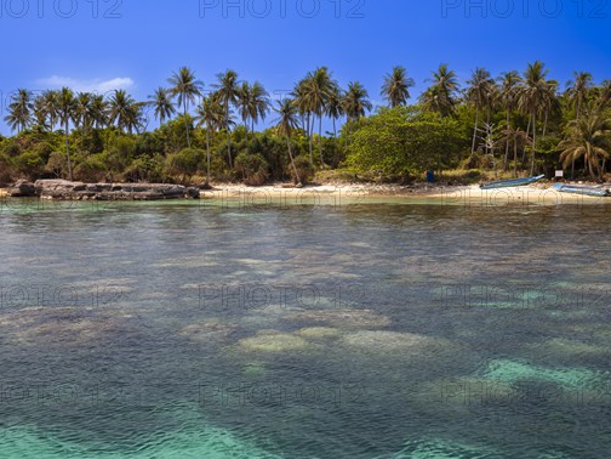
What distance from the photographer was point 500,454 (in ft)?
21.8

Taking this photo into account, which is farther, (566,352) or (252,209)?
(252,209)

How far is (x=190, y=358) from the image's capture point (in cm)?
999

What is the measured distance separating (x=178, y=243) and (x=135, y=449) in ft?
66.3

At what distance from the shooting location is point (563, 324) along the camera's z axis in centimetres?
1200

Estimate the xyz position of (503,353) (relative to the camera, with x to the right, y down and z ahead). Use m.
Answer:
(3.41, 2.14, 10.11)

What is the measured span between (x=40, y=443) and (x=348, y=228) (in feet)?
88.3

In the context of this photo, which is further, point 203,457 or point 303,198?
point 303,198

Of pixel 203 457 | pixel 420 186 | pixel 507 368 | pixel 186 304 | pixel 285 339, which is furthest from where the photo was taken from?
pixel 420 186

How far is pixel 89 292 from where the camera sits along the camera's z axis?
51.3ft

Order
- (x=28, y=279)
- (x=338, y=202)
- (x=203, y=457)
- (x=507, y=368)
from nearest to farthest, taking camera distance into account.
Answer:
(x=203, y=457), (x=507, y=368), (x=28, y=279), (x=338, y=202)

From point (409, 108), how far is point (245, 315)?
70.2 metres

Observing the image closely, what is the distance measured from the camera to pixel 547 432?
280 inches

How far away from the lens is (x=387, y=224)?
3616 centimetres

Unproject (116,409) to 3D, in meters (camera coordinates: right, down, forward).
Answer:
(-2.51, 2.40, 7.94)

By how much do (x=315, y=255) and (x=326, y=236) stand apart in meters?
6.85

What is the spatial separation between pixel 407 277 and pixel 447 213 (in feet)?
93.5

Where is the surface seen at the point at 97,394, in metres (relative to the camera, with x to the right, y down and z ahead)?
(-2.96, 2.34, 8.48)

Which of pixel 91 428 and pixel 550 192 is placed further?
pixel 550 192

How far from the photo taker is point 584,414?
299 inches

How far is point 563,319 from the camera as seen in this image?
12387mm

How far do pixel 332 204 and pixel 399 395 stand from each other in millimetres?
51245

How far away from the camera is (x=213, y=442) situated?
279 inches
